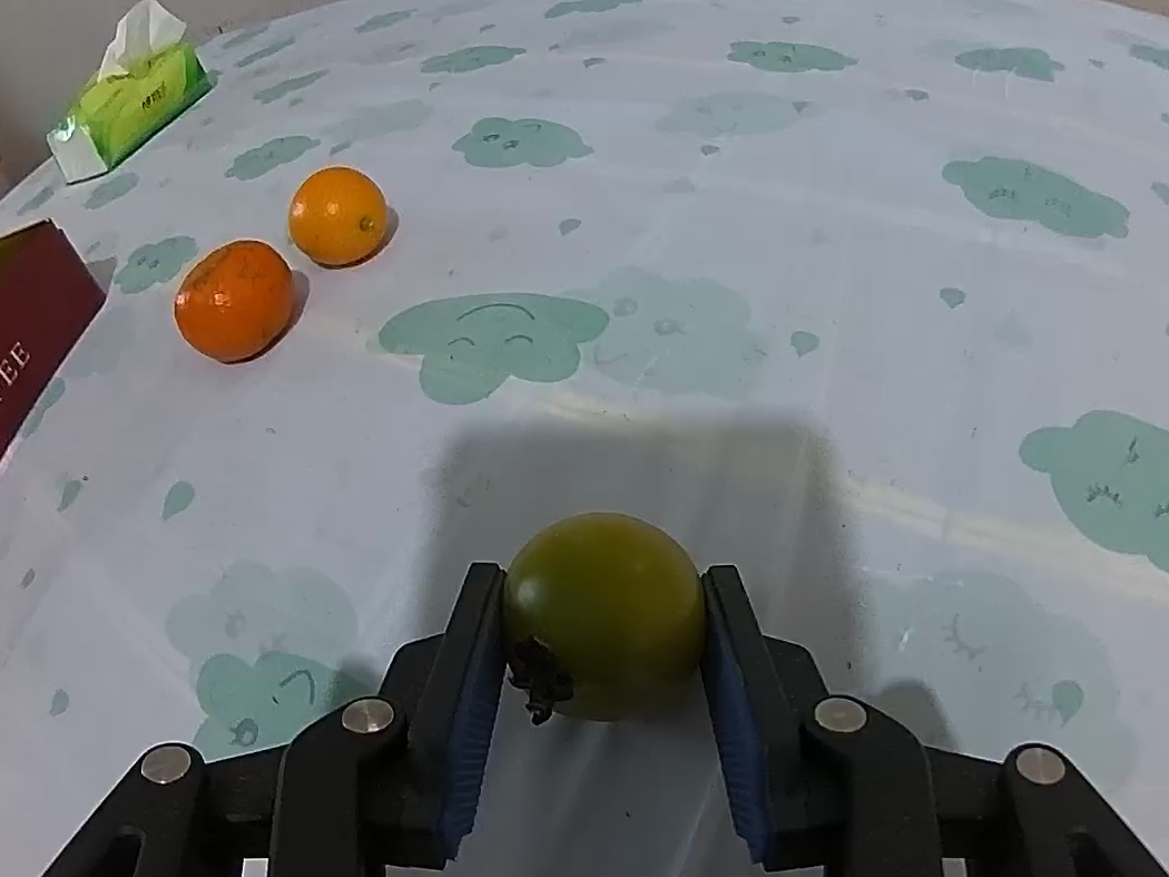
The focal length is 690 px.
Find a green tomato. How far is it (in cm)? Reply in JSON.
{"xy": [605, 617], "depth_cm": 10.0}
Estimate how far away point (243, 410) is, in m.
0.19
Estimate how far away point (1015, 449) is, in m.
0.14
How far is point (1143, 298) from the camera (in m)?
0.16
